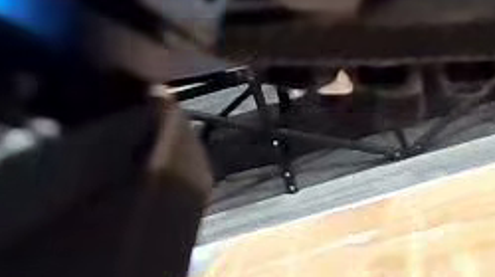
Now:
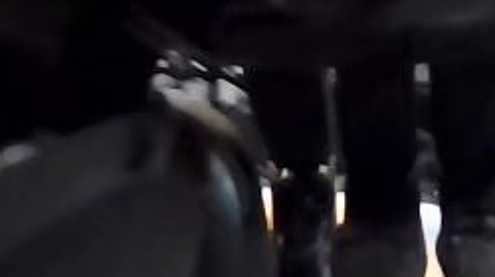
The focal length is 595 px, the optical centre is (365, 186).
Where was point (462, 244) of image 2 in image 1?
moved
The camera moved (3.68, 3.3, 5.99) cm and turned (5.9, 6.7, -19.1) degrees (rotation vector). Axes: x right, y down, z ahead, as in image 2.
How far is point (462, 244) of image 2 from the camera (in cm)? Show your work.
In image 1: it moved, so can't triangulate
Depth by eye ≈ 11.9 cm
